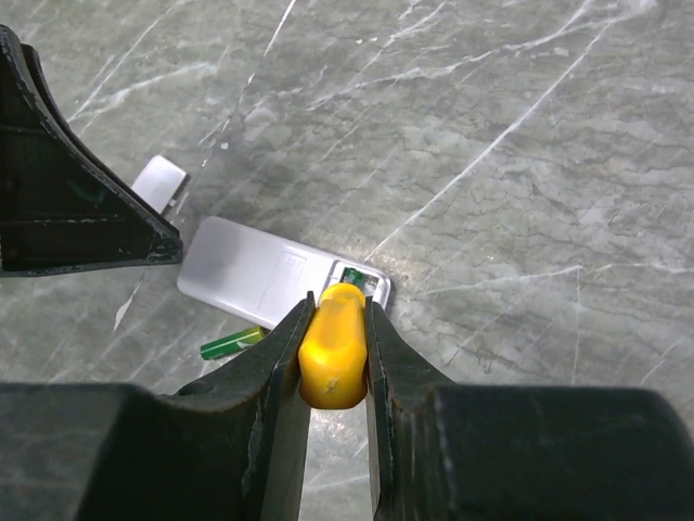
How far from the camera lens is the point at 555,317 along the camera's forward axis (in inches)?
8.78

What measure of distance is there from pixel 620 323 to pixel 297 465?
0.187 metres

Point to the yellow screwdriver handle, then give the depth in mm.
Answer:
[333,353], 102 mm

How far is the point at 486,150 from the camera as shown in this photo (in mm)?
255

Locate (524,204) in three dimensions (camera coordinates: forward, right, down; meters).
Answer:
(0.241, 0.096, -0.030)

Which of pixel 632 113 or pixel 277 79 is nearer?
pixel 632 113

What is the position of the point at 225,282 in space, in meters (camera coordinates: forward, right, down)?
(0.263, -0.080, 0.015)

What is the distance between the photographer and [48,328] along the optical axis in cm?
31.5

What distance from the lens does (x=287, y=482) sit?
8.7 cm

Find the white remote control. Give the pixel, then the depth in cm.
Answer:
(266,274), 25.7 cm

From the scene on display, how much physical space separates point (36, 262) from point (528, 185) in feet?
0.831

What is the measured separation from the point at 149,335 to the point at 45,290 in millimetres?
109

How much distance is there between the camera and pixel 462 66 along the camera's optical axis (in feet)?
0.895

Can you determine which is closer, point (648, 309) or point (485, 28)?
point (648, 309)

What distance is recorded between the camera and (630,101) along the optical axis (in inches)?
9.41

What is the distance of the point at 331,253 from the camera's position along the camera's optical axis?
0.266 metres

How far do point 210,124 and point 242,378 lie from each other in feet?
0.916

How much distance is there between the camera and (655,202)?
22.3 cm

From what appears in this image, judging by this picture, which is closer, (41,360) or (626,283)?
(626,283)
